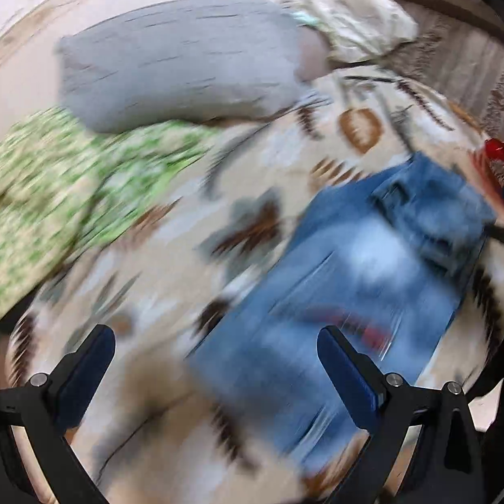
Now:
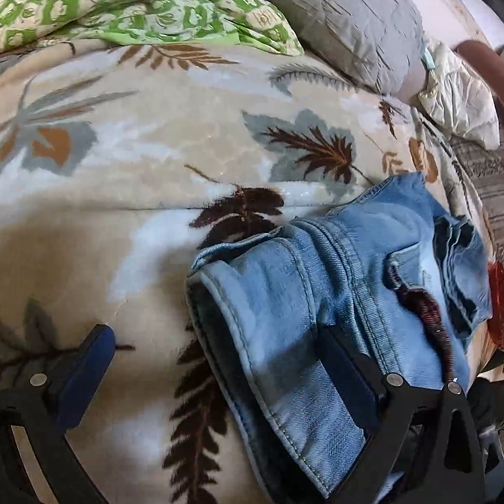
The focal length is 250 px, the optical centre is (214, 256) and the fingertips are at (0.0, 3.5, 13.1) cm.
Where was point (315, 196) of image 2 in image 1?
[250, 278]
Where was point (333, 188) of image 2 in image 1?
[261, 263]
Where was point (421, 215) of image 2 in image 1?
[337, 224]
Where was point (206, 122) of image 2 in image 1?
[180, 271]
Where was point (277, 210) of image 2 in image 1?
[229, 306]
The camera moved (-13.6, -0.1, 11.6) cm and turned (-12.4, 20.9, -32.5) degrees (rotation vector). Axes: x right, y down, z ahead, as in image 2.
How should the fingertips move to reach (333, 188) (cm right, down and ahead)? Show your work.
Match in image 1: (261, 263)
Lens distortion: too large to triangulate
Depth by eye: about 19.3 cm
Right of the camera: about 10.4 cm
Down from the camera: about -5.9 cm
From the fingertips = (right, down, depth) - fingertips = (10.4, -5.9, 19.3) - (0.0, 3.5, 13.1) = (10.4, -9.4, 6.2) cm
If I closed now, would that point be between the fingertips? no
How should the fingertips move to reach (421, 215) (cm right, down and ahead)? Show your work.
Match in image 1: (337, 224)
Lens distortion: too large to triangulate
Depth by eye: about 17.2 cm
Right of the camera: about 19.6 cm
Down from the camera: about -3.9 cm
From the fingertips = (right, down, depth) - fingertips = (19.6, -3.9, 17.2) - (0.0, 3.5, 13.1) = (19.6, -7.4, 4.1) cm
If I closed now, would that point be between the fingertips? no
